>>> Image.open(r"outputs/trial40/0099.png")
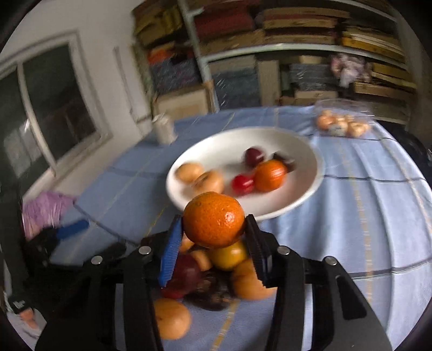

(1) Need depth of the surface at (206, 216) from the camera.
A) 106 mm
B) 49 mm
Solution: A) 106 mm
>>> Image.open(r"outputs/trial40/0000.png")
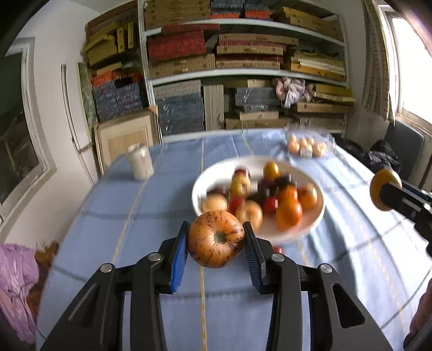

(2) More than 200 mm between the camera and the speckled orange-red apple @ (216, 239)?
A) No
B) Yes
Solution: A) No
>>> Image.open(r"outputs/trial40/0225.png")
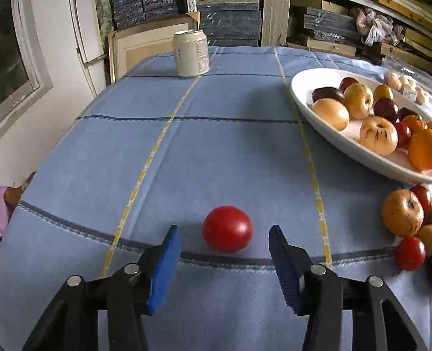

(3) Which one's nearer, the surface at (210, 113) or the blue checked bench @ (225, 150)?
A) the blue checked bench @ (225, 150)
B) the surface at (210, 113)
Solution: A) the blue checked bench @ (225, 150)
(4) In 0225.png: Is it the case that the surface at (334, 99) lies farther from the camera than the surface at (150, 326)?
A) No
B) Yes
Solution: B) Yes
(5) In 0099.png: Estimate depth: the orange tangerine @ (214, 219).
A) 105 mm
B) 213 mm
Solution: A) 105 mm
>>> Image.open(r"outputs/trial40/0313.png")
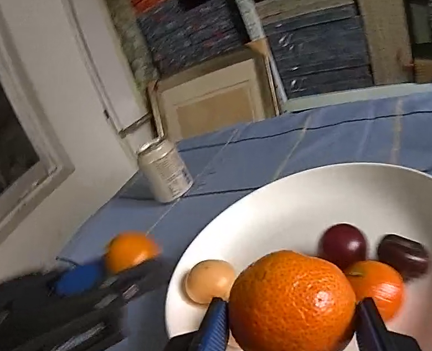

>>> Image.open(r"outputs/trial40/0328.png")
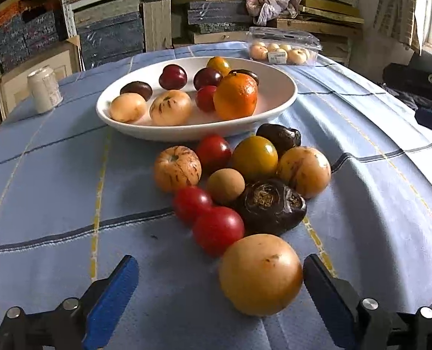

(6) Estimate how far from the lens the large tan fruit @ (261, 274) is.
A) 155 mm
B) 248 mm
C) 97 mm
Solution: C) 97 mm
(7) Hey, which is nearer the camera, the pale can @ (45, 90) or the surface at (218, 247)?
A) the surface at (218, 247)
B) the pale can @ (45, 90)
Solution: A) the surface at (218, 247)
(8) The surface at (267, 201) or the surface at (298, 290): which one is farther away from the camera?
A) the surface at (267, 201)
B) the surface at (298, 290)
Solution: A) the surface at (267, 201)
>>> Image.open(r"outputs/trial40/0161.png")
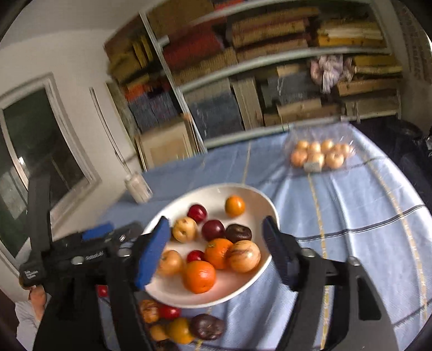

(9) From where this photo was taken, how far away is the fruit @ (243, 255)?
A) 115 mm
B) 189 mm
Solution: B) 189 mm
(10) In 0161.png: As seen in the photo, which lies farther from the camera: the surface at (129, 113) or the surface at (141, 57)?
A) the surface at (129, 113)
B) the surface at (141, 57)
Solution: A) the surface at (129, 113)
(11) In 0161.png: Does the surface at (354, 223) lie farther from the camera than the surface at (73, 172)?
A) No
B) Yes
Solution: A) No
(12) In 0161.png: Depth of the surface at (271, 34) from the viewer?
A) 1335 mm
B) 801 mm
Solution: B) 801 mm
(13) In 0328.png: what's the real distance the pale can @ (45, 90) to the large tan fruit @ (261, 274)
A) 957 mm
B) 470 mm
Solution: B) 470 mm
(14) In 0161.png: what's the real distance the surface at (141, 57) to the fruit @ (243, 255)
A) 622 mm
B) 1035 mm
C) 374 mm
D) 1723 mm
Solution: D) 1723 mm
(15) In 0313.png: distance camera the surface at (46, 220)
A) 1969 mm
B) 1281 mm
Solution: B) 1281 mm
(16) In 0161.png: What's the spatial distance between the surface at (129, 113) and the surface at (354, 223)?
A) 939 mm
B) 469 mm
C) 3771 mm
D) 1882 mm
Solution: D) 1882 mm
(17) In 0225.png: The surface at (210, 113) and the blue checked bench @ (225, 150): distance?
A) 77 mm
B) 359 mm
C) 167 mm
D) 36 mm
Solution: A) 77 mm
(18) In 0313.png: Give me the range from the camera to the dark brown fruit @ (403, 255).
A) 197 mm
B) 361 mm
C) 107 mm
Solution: A) 197 mm
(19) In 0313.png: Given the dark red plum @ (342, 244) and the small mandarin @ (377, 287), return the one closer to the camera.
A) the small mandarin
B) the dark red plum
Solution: A) the small mandarin
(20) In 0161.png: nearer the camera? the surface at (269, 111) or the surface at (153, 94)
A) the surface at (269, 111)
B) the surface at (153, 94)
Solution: A) the surface at (269, 111)
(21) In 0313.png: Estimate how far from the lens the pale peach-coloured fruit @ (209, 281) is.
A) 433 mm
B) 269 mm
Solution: B) 269 mm
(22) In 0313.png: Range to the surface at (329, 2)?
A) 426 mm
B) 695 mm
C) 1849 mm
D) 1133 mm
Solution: D) 1133 mm
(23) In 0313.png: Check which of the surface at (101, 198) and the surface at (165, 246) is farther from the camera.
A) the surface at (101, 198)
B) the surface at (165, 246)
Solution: A) the surface at (101, 198)
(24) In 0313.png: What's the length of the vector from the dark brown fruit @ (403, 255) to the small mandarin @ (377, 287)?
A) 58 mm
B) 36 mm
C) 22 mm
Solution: B) 36 mm
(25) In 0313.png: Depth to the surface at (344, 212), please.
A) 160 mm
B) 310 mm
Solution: B) 310 mm
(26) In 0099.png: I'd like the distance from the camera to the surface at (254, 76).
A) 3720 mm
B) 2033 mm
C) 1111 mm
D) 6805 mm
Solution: C) 1111 mm
